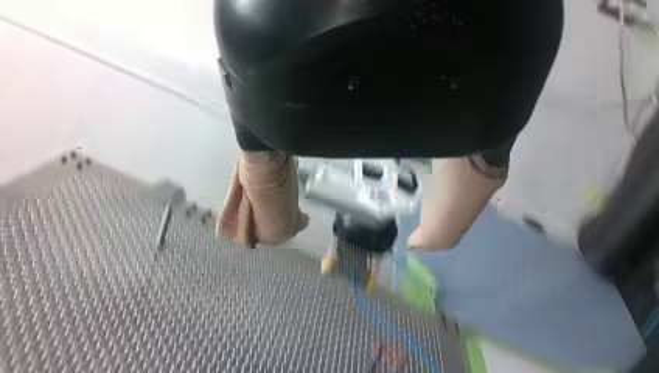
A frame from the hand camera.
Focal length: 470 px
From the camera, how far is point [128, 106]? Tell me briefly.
Roughly 51.7 inches from the viewpoint.

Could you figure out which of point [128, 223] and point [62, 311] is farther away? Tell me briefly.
point [128, 223]

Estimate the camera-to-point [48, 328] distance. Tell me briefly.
Estimated at 22.0 inches.

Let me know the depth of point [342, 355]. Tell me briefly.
Somewhere near 28.5 inches.

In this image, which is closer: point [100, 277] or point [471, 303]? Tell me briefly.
I'd say point [100, 277].

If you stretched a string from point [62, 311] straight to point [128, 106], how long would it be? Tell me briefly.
About 33.9 inches, straight-line.

